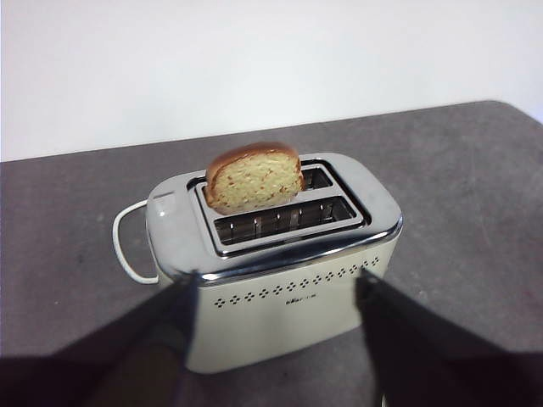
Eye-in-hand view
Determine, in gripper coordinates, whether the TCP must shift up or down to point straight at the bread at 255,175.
Move down.

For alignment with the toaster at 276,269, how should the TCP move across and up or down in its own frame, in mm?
Shift 1 millimetre left and 100 millimetres down.

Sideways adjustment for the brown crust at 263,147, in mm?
For the brown crust at 263,147: 14 millimetres left.

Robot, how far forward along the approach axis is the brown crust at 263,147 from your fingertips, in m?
0.268 metres forward.

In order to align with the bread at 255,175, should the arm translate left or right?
Should be left.

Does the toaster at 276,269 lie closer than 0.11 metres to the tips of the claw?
no

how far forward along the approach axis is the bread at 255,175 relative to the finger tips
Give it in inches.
Looks like 10.5 inches.

